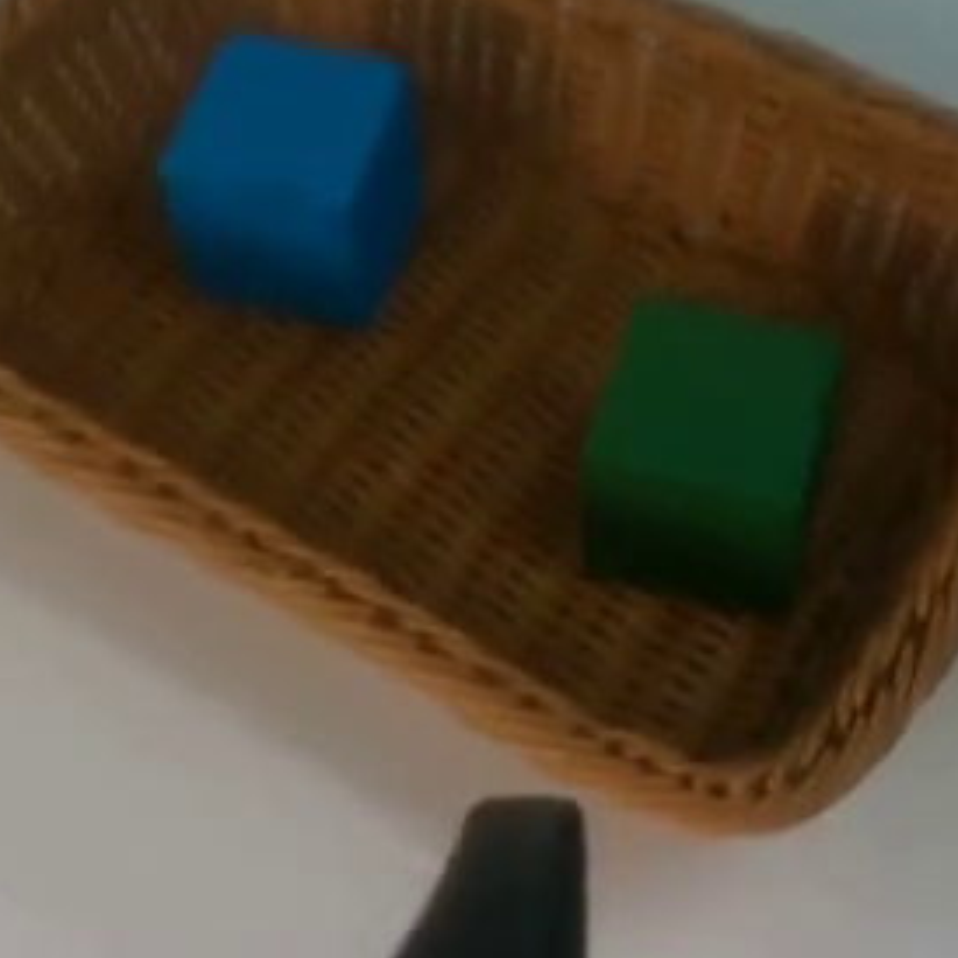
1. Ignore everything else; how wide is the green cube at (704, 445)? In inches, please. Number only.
2.0
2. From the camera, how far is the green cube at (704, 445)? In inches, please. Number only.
18.8
